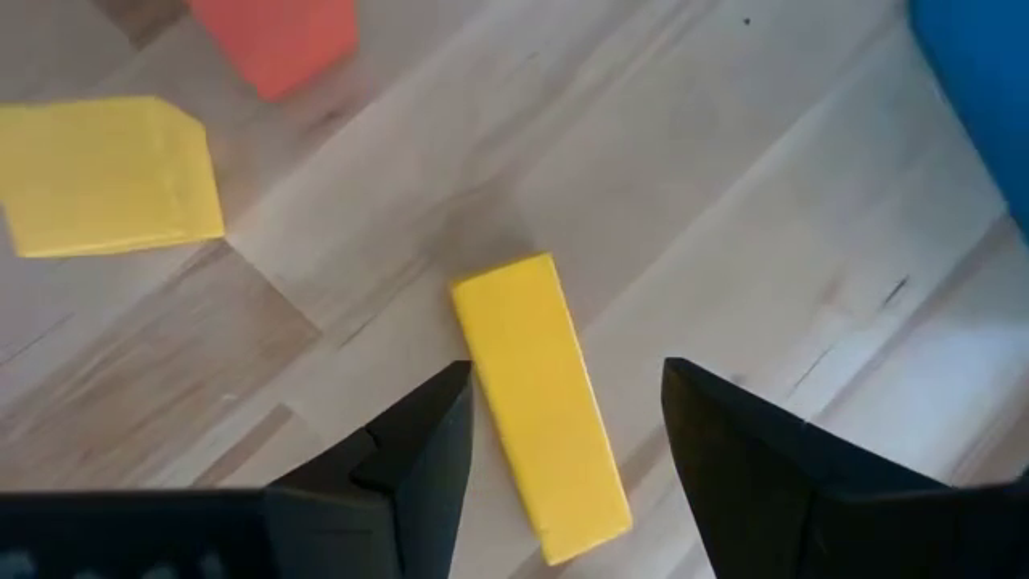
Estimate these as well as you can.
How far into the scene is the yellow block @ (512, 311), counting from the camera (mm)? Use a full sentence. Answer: Relative to the camera, the yellow block @ (512, 311) sits at a depth of 144 millimeters.
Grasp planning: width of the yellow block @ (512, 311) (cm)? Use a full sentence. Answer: Measured across, the yellow block @ (512, 311) comes to 3.0 centimeters.
